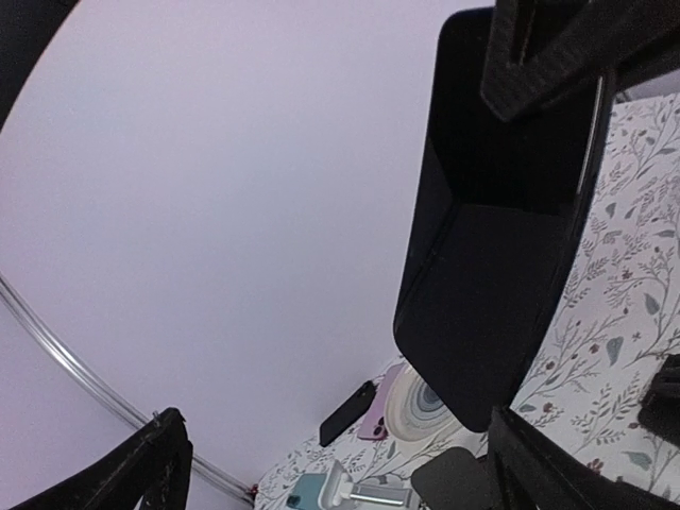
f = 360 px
In this photo, does the phone at pixel column 349, row 412 lie less than 1.5 meters from the point the shot was taken from? (yes/no)

Yes.

In this photo, does pixel column 608, row 66 lie less than 0.1 meters from the point the shot was taken from? (yes/no)

Yes.

In this photo, does pixel column 333, row 131 lie less than 1 meter from the point the shot was taken from? (yes/no)

Yes.

